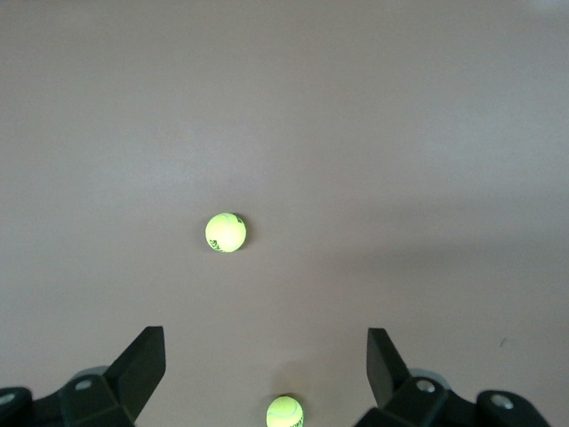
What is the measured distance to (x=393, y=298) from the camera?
63.5cm

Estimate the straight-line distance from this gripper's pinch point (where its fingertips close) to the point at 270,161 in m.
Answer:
0.481

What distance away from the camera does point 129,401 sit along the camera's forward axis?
0.122 m

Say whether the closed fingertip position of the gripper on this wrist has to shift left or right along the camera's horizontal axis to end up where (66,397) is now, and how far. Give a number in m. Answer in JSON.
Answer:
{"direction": "left", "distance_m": 0.055}

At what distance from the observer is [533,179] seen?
0.603 metres

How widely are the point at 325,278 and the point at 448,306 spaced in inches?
9.16

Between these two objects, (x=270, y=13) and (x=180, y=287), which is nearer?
(x=270, y=13)

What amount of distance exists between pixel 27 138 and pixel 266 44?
1.536 feet

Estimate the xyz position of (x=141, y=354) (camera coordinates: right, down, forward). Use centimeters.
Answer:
(-5.4, 5.1, 12.8)

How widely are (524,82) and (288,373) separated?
0.673 m

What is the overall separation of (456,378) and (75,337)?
738mm

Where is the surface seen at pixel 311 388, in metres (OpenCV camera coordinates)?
(0.047, 0.329, 0.660)

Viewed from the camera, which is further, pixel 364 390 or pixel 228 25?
pixel 364 390

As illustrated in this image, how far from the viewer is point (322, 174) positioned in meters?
0.615

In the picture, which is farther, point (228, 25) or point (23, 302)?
point (23, 302)

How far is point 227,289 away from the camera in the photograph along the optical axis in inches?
25.38

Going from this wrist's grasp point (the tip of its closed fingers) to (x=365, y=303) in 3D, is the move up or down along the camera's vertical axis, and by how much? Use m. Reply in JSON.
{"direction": "down", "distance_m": 0.098}

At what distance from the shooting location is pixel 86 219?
63.9cm

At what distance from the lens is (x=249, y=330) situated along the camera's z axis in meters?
0.652

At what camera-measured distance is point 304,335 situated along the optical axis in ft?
2.130

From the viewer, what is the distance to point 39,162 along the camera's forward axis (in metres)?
0.630

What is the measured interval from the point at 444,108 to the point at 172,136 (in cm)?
48.2

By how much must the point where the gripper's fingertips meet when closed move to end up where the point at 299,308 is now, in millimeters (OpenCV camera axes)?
(32, 107, 479)

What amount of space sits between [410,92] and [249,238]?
0.383 meters

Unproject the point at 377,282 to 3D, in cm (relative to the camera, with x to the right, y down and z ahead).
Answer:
(16.6, 12.0, 63.3)
